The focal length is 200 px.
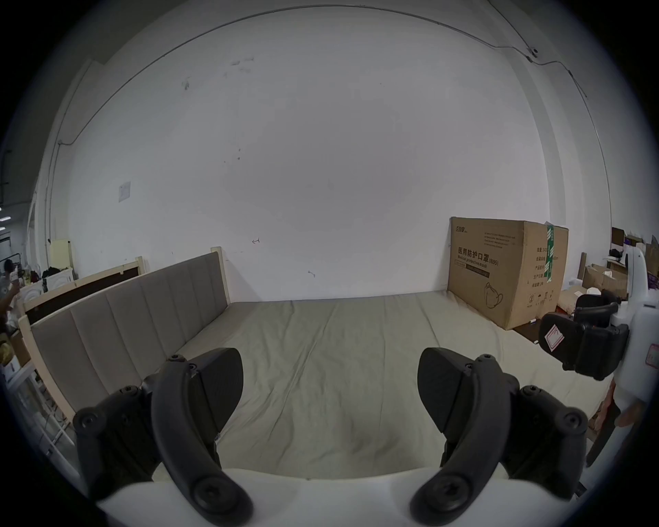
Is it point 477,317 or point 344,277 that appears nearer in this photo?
point 477,317

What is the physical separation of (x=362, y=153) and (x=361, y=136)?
0.121 m

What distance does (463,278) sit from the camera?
1024 mm

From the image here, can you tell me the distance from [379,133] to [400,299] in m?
1.031

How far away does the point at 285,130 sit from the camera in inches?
39.40

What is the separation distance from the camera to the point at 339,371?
1.883 feet

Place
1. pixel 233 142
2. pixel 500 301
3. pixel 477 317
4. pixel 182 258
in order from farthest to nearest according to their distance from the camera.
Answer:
1. pixel 182 258
2. pixel 233 142
3. pixel 477 317
4. pixel 500 301

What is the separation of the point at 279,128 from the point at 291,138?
0.118 m

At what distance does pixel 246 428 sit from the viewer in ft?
1.133

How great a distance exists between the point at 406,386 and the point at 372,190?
1.004 meters

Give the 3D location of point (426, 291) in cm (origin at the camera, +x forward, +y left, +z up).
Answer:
(120.8, -64.9, -18.4)

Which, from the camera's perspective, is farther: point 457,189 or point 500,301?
point 457,189

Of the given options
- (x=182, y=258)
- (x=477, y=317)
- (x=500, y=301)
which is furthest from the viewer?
(x=182, y=258)

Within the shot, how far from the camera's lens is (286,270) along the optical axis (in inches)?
46.81

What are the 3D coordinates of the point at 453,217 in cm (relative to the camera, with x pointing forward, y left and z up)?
(109.4, -81.4, 30.9)

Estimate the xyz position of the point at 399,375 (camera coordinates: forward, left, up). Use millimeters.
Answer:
(527, -218, -349)

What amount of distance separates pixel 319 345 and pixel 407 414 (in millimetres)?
432

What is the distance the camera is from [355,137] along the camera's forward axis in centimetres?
101.2

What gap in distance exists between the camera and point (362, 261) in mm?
1179

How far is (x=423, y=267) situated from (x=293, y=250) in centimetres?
83.1

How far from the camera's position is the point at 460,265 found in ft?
3.443

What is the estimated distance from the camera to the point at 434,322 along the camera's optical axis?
0.816 meters
